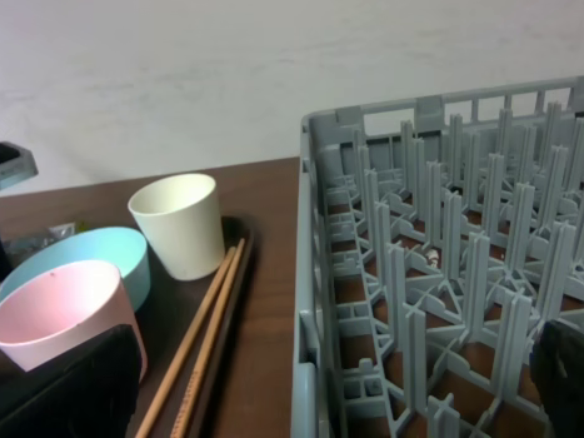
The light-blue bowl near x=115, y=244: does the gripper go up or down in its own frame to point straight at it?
Move the gripper down.
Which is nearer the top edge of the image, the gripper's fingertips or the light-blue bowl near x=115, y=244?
The light-blue bowl near x=115, y=244 is nearer the top of the image than the gripper's fingertips.
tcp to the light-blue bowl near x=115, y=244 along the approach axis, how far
Around 26.5 centimeters to go.
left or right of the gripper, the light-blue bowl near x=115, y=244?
Should be left.
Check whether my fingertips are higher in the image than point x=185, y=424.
Yes.
